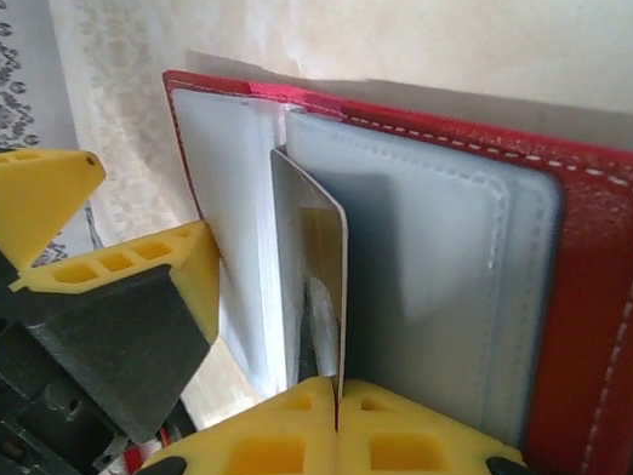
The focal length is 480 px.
- Of the greyish pocket sleeves near (433, 280) and the credit card near (312, 250), which sits deeper in the scene? Tell me briefly.
- The credit card lies farther out.
- I'd like the distance from the camera to the surface at (114, 10). A rough figure will do. Tell me briefly.
- Somewhere near 242 mm.
- Of the surface at (123, 411) and the surface at (357, 175), which has the smaller depth? Tell me briefly.
- The surface at (357, 175), by the look of it.
- Need depth of the surface at (536, 370) from the camera. A rough figure will do. Tell me briefly.
- Approximately 67 mm.
- The surface at (408, 166) closer than 110 mm to the lens? True or false?
- true
